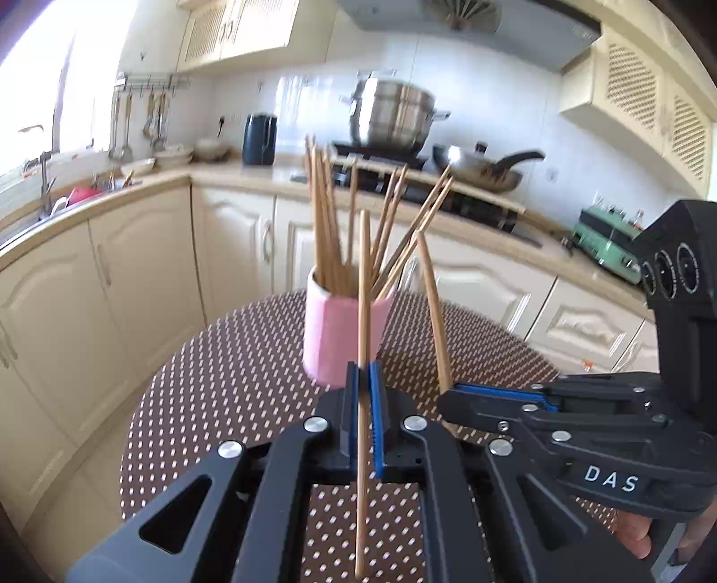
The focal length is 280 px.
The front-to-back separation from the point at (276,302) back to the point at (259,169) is 51.2 centimeters.
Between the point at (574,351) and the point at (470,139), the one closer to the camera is the point at (574,351).
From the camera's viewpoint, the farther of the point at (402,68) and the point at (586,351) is the point at (402,68).
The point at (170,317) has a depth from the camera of 91.3 centimeters.
